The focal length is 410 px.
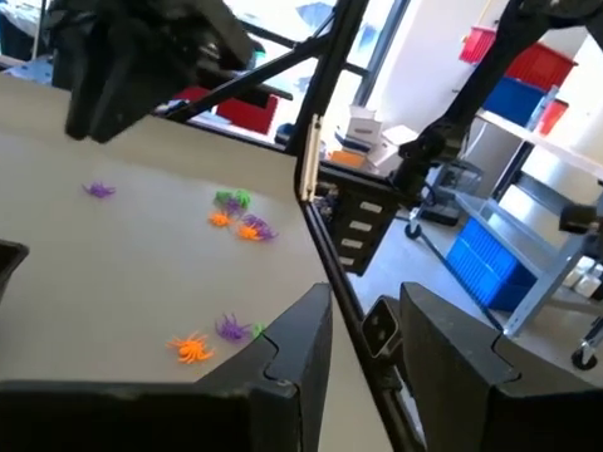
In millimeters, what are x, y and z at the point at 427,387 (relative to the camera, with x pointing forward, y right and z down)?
(78, 25, 31)

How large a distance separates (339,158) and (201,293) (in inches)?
114.06

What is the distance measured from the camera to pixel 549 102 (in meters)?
2.026

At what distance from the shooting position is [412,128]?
328.1 centimetres

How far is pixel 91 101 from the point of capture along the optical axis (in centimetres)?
29.0

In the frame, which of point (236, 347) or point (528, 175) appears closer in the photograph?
point (236, 347)

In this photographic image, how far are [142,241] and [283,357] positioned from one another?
372 mm

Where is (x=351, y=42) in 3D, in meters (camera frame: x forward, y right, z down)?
(0.626, 0.077, -0.284)

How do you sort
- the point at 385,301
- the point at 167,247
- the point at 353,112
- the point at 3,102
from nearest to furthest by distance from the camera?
the point at 385,301
the point at 167,247
the point at 3,102
the point at 353,112

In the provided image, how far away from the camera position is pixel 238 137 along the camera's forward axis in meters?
0.760

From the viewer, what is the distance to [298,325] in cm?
7.7

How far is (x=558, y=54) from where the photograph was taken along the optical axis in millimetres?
2067

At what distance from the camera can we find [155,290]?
35.2cm

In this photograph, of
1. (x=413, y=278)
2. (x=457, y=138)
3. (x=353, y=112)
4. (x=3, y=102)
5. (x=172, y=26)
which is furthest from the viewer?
(x=353, y=112)

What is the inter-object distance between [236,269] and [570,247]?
6.069ft

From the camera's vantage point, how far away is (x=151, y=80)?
0.935 feet

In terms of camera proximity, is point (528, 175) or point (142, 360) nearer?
point (142, 360)

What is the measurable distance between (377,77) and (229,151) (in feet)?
9.545

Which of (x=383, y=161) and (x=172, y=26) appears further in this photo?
(x=383, y=161)

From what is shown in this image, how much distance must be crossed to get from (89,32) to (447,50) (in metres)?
3.205

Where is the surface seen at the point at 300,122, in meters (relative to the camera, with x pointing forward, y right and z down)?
(0.696, -0.001, -0.177)

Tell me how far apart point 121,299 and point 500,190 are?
10.349 ft

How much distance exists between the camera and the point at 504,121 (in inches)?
84.49
